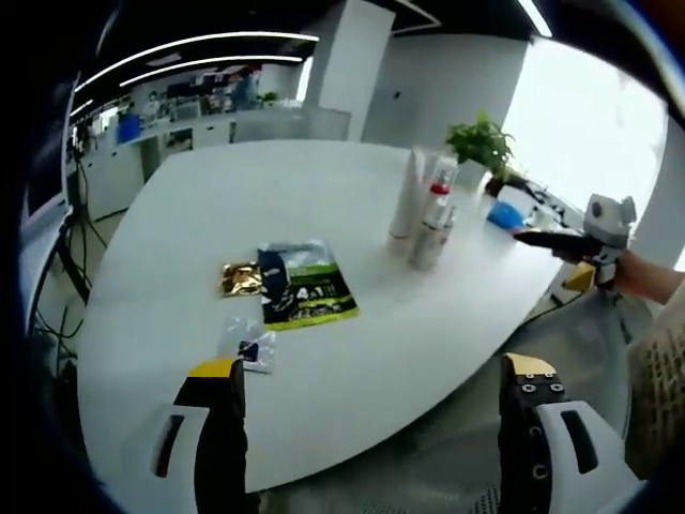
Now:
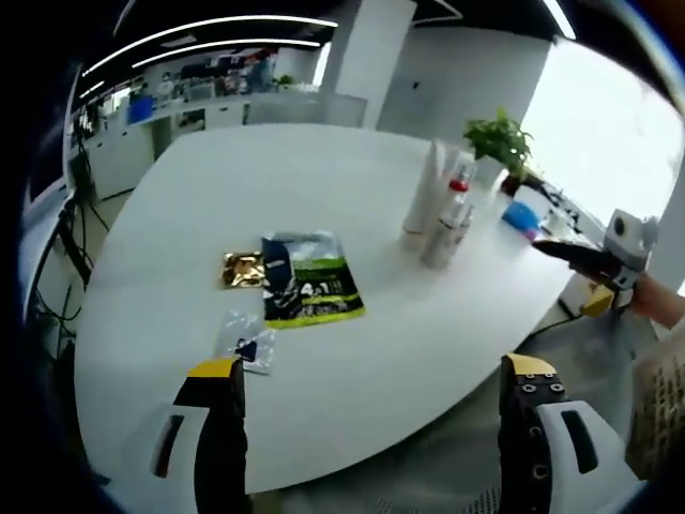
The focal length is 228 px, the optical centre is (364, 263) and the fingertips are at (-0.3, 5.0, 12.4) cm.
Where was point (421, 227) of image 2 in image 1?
[406, 231]
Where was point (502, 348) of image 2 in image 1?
[492, 344]
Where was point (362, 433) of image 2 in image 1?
[360, 426]
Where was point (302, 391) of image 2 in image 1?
[302, 388]
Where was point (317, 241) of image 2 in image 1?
[308, 250]
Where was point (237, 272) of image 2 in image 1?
[235, 281]
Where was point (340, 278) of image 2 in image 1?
[333, 282]
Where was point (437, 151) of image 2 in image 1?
[416, 158]
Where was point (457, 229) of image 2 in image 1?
[441, 230]
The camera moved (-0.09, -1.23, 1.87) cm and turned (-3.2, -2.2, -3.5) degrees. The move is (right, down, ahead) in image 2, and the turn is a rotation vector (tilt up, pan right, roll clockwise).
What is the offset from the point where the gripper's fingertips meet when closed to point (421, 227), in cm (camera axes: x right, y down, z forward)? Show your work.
Match in image 1: (406, 231)
Lens distortion: small
With the camera's turn undone = (406, 231) rotated by (3.2, 2.2, 3.5) degrees = (418, 221)
Shift in y = 221 - 227 = -6 px, too small to triangulate
Estimated depth ≈ 34.1 cm
Right of the camera ≈ 8.7 cm
Down from the camera ≈ -5.5 cm
Offset = (right, down, depth) - fingertips = (8.7, -5.5, 34.1) - (-0.3, 5.0, 12.4) = (9.0, -10.5, 21.7) cm
Between the fingers? no
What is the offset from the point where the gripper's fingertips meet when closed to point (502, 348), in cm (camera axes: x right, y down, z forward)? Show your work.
Match in image 1: (492, 344)
Lens distortion: too large to triangulate
Estimated depth ≈ 26.7 cm
Right of the camera ≈ 19.9 cm
Down from the camera ≈ 12.3 cm
Offset = (right, down, depth) - fingertips = (19.9, 12.3, 26.7) - (-0.3, 5.0, 12.4) = (20.2, 7.3, 14.3) cm
Between the fingers? no
